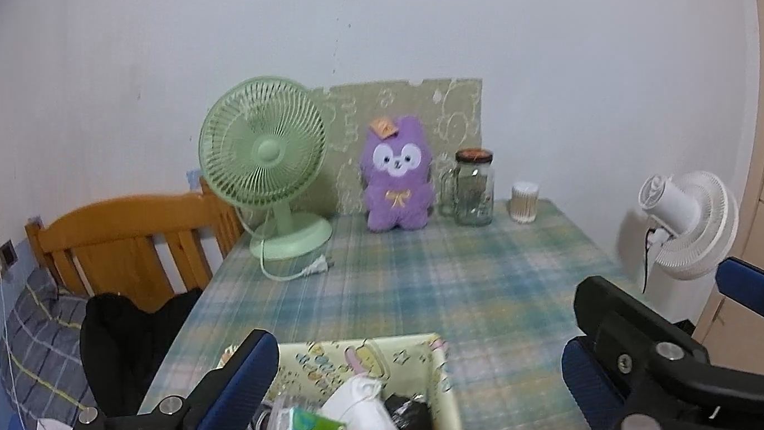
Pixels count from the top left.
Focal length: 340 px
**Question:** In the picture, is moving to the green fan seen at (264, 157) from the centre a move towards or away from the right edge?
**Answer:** away from

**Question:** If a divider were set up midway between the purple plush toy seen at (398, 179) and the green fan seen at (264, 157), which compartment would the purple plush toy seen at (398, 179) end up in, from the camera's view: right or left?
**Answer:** right

